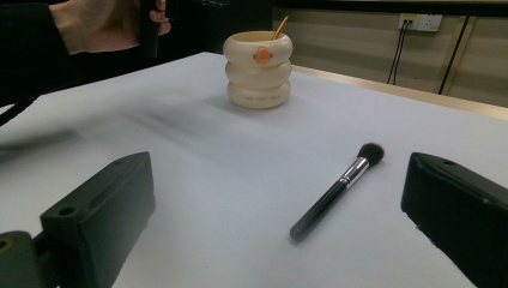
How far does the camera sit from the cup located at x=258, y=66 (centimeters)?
35.5 cm.

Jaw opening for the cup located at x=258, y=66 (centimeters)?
9.6 cm.

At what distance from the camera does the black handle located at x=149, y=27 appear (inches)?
13.5 in.

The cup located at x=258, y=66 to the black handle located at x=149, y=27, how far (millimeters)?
154 mm.

